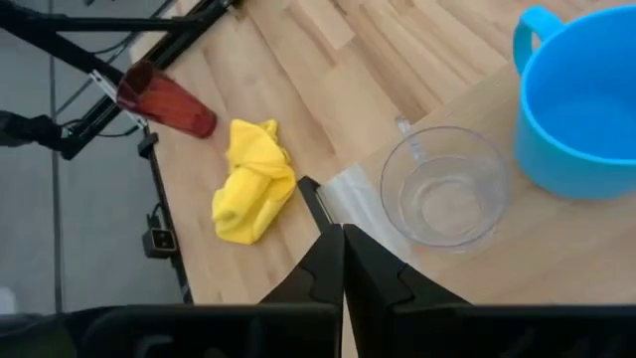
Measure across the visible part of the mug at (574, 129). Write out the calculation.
Physical size ≈ 10.7 cm
Opposite edges: (574, 20), (574, 197)
Apparent size = 197 − 20 = 177 px
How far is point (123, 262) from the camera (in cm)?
198.2
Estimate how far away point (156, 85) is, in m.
0.516
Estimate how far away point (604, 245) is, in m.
0.210
